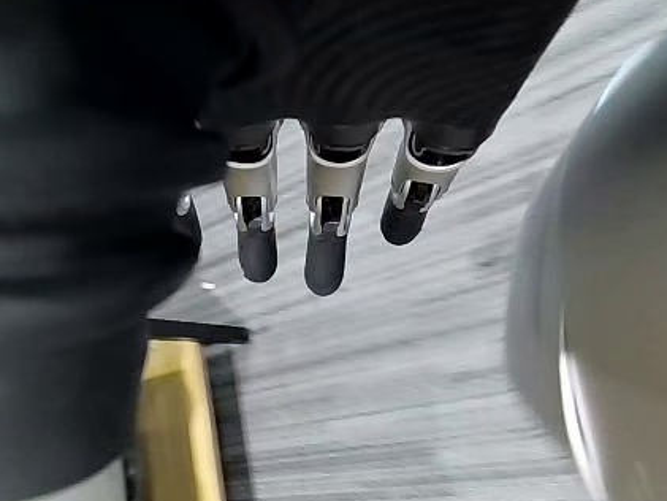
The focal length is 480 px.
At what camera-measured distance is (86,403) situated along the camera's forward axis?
0.06m

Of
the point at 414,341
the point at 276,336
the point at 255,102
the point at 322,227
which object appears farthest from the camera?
the point at 276,336

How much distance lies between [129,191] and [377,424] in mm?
644

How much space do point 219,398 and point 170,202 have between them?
79.3 cm

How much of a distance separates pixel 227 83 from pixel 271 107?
0.01 metres

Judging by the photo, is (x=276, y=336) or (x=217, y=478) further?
(x=276, y=336)

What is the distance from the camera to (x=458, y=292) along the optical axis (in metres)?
0.62

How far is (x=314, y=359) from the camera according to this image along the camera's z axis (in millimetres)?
706

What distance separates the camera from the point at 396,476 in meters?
0.61

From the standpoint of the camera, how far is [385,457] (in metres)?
0.63

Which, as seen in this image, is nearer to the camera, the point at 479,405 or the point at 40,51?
the point at 40,51

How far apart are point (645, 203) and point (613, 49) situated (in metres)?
0.44

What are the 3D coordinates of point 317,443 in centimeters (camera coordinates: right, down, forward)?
(-2.3, 28.2, 67.9)

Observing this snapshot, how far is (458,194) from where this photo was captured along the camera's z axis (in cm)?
64.2

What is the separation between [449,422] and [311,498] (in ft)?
0.79

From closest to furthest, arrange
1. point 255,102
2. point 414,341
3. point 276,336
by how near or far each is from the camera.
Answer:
1. point 255,102
2. point 414,341
3. point 276,336

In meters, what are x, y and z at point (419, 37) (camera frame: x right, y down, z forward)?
(0.010, -0.024, 0.059)

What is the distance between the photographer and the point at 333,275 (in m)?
0.17

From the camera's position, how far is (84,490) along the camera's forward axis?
0.190 ft

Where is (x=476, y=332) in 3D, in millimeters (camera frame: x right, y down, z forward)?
(173, 101, 598)

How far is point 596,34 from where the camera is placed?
1.971 feet

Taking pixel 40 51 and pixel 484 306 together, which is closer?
pixel 40 51

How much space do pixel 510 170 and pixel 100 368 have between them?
619mm
